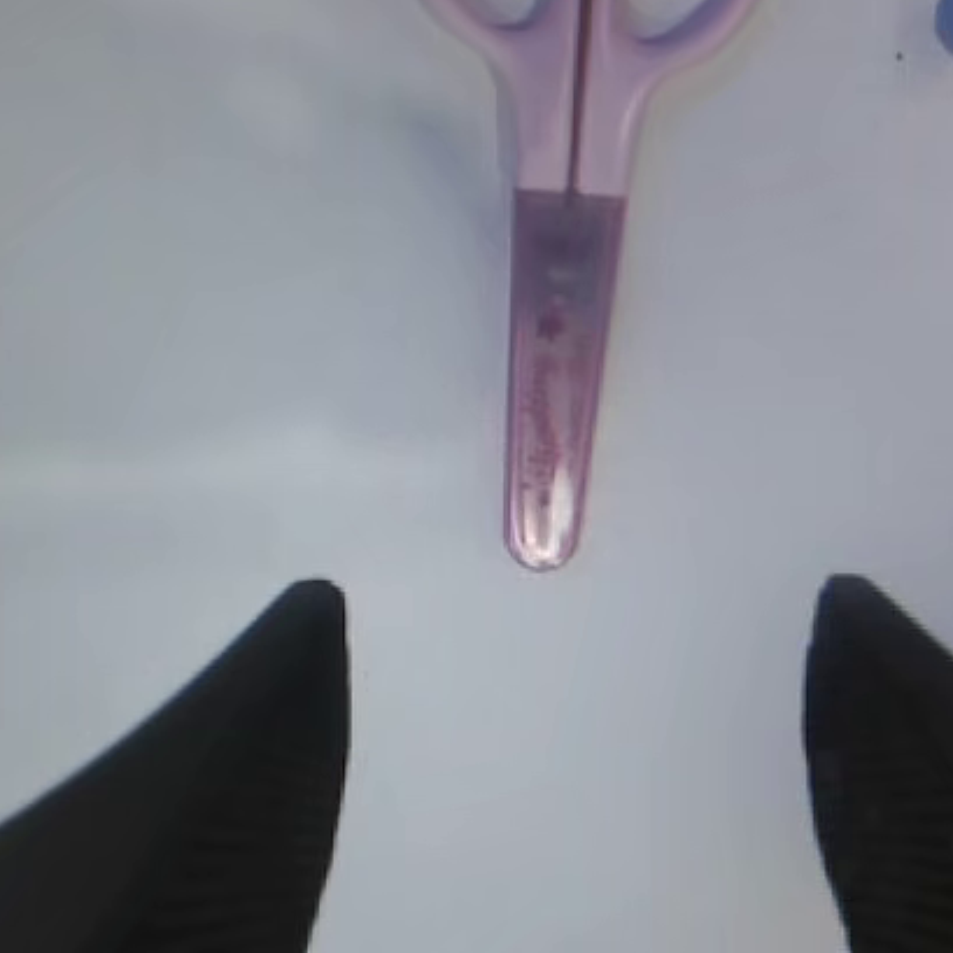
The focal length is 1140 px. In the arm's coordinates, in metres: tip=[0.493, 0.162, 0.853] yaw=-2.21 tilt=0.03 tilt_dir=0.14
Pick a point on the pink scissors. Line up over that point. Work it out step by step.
Pink scissors: pixel (579, 140)
Where the gripper would land: (584, 398)
Gap right in the image ≈ -0.002 m
Gap up in the image ≈ 0.043 m
Image right, in the arm's axes = (cos(yaw), sin(yaw)) = (cos(-2.21), sin(-2.21)) = (-0.597, -0.803)
Image up, in the arm's axes = (-sin(yaw), cos(yaw)) = (0.803, -0.597)
Move = gap right × image right + gap up × image up = -0.002 × (-0.597, -0.803) + 0.043 × (0.803, -0.597) = (0.036, -0.024) m
Target = tip + move = (0.493, 0.162) + (0.036, -0.024) = (0.529, 0.138) m
Distance to move = √(0.036² + (-0.024)²) = 0.043 m
Lined up before the move (within 0.02 m)? 0.043 ≥ 0.02, so no
